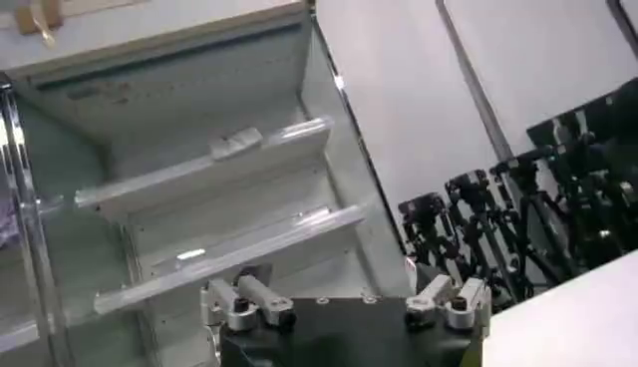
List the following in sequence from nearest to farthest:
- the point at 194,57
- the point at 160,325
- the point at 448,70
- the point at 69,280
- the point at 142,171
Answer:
the point at 69,280 → the point at 194,57 → the point at 160,325 → the point at 142,171 → the point at 448,70

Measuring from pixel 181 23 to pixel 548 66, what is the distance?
7.202 ft

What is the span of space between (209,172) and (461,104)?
1496 millimetres

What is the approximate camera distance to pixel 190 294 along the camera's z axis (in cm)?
133.4

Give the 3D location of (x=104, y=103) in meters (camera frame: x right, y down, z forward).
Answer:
(-0.778, -0.305, 1.177)

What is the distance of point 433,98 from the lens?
1.90m

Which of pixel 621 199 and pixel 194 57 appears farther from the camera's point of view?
pixel 621 199

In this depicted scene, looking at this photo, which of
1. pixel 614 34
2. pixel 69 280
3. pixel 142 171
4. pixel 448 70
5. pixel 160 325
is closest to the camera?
pixel 69 280

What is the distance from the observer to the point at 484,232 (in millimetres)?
1346

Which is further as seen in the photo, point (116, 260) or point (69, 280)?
point (116, 260)

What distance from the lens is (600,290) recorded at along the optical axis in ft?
1.90

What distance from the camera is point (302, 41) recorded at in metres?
1.26

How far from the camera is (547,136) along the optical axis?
73.46 inches

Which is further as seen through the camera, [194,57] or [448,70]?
[448,70]

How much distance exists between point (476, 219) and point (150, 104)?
1.40m

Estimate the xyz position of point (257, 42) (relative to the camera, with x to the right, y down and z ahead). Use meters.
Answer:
(-0.225, -0.524, 1.182)

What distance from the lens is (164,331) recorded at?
1.29 metres

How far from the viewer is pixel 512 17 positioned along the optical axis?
2120 millimetres

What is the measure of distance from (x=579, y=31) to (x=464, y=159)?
1.31m

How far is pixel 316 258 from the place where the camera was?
143.3 centimetres

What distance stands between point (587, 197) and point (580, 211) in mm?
164

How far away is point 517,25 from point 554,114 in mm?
627

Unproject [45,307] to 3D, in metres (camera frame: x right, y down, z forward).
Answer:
(-0.704, 0.307, 0.837)
